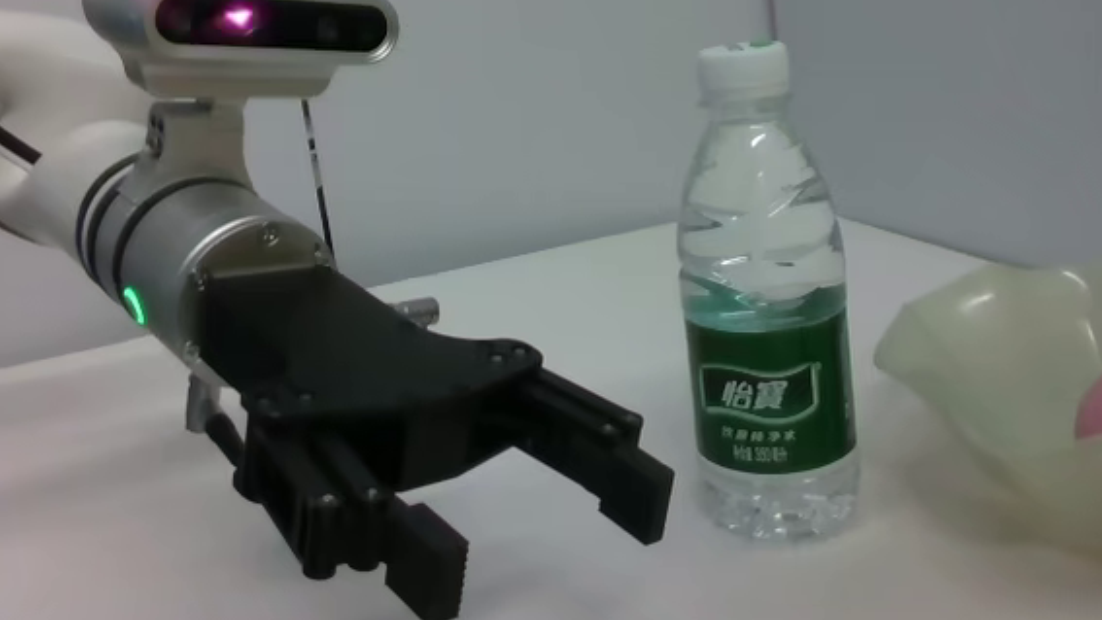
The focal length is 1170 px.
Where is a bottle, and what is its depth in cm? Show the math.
Location: (760, 232)
Endpoints: (746, 45), (781, 542)
Span in the image = sqrt((781 - 746)^2 + (542 - 45)^2) = 498 px
Physical span ≈ 17.9 cm
Distance = focal length * physical span / span in the image = 1170 * 17.9 / 498 = 42.1 cm
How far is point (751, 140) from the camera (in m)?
0.410
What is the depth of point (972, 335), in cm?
49.8
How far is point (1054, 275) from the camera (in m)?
0.525
